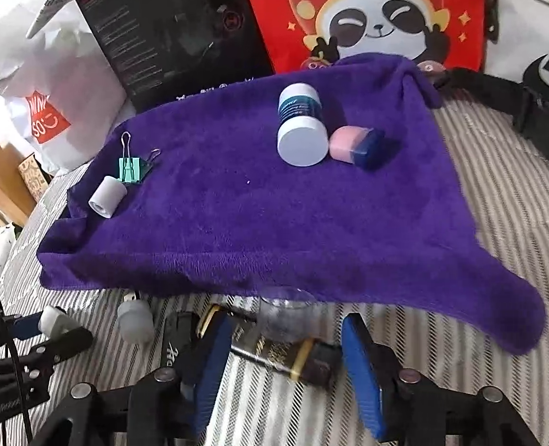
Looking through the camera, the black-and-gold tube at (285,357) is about 126 mm away.
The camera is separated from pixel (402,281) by 115 mm.
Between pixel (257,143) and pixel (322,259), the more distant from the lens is pixel (257,143).
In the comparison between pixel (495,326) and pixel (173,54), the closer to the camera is pixel (495,326).
